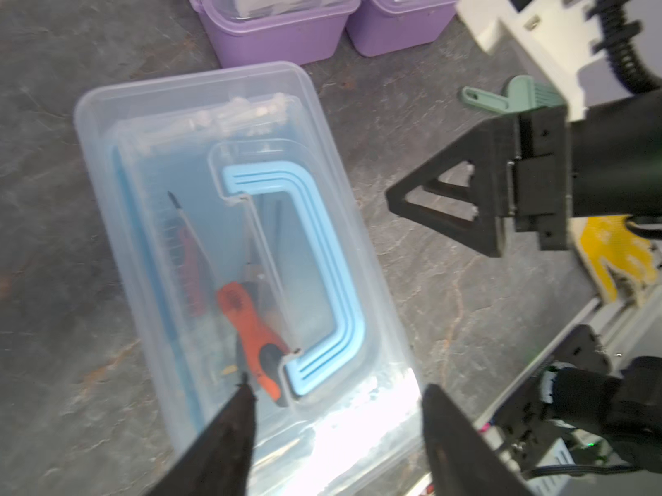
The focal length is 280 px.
What's the distance to the surface at 276,56 from the camera position in cm? 29.6 centimeters
please estimate depth for the surface at 398,125
[cm] 35.6 centimeters
Work out how far the surface at 349,78 is from the camera's viewpoint. [cm] 34.7 centimeters
